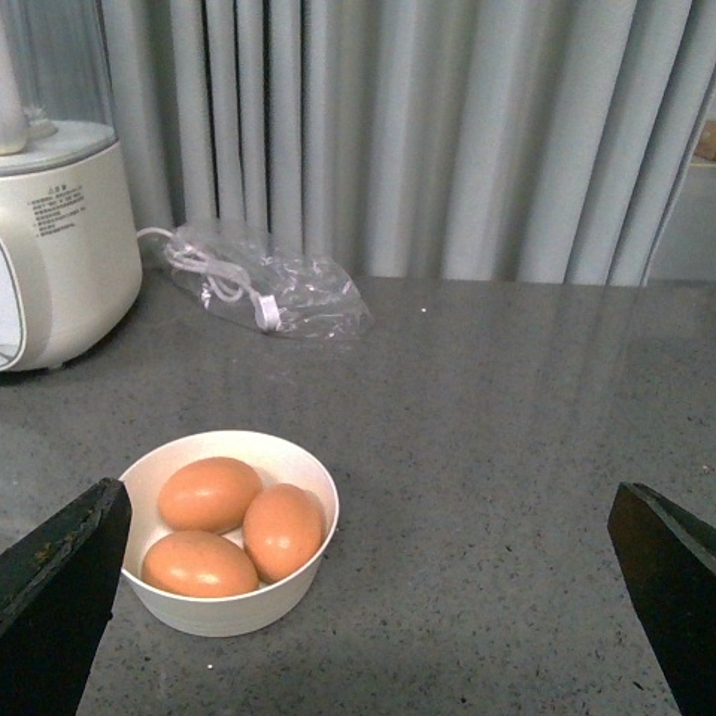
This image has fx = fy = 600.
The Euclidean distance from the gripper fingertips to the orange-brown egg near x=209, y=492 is 0.234 metres.
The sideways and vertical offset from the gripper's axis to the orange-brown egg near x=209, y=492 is 0.063 metres left and 0.151 metres down.
